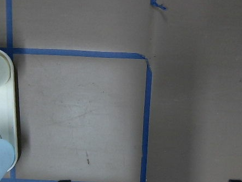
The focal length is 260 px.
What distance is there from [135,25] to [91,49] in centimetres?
8.6

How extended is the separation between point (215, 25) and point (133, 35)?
13.8 cm

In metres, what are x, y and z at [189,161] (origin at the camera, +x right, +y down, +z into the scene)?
(0.126, 0.129, 0.458)

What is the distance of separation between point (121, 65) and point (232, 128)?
0.23 metres

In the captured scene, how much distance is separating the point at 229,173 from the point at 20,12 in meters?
0.46

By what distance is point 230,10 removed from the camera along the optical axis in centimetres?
41.7

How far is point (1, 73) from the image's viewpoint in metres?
0.41

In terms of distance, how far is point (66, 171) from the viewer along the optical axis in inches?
18.63

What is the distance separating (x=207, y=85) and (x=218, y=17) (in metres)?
0.11

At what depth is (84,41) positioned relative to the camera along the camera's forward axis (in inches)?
17.19

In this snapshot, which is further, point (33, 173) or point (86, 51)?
point (33, 173)

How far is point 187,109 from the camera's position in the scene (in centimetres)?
44.5

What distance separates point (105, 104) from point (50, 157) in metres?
0.14

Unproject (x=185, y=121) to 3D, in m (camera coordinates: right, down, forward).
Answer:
(0.115, 0.054, 0.448)

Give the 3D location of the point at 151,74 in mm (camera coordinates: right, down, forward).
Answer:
(53, -29, 439)

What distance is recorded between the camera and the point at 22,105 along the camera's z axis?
460mm

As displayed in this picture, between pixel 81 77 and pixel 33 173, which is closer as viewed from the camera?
pixel 81 77

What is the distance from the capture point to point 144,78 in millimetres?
441

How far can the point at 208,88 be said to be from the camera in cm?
43.7

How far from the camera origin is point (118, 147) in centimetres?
46.1
